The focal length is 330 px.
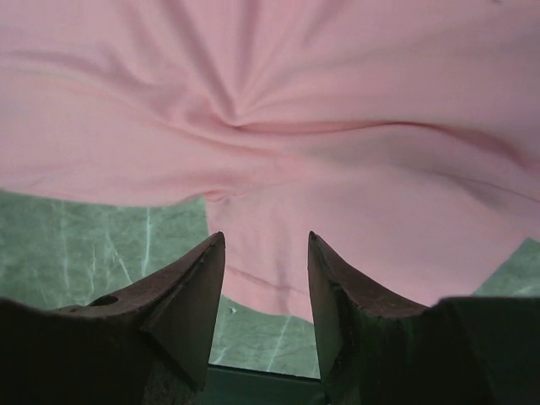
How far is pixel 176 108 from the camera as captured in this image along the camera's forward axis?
0.678ft

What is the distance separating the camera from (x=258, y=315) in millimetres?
272

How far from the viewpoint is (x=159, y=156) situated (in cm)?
22.6

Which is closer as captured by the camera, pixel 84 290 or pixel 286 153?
pixel 286 153

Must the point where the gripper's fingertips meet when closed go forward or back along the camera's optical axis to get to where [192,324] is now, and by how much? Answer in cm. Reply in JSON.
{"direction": "back", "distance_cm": 5.3}

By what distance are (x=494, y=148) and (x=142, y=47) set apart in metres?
0.20

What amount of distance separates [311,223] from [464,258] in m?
0.10

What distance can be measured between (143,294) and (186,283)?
1.2 cm

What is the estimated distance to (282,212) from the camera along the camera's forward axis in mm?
222

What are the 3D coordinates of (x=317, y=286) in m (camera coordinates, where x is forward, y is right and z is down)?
(0.109, 0.014, 0.028)

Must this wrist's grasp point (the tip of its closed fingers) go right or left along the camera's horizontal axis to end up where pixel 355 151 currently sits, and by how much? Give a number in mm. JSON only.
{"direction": "right", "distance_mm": 51}

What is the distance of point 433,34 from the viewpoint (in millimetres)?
157

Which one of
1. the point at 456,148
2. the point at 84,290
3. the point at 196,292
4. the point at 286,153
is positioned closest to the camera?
the point at 196,292

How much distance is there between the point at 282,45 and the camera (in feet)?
0.57

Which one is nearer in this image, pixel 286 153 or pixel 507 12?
pixel 507 12

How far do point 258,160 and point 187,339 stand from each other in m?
0.14

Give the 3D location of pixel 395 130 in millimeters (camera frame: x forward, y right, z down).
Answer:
(180, 65, -38)

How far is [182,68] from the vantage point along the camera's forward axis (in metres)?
0.19

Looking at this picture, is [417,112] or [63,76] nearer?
[417,112]

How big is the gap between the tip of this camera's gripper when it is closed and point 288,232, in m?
0.08

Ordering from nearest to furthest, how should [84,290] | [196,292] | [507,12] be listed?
1. [196,292]
2. [507,12]
3. [84,290]

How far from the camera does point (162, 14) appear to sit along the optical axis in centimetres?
18.3

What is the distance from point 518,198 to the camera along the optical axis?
18.0 cm

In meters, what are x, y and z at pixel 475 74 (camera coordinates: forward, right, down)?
(0.160, 0.097, -0.061)

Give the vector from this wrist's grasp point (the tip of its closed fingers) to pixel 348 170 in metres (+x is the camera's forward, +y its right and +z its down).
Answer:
(0.048, 0.048, -0.036)

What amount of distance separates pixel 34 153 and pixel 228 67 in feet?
0.58

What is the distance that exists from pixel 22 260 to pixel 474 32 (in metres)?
0.40
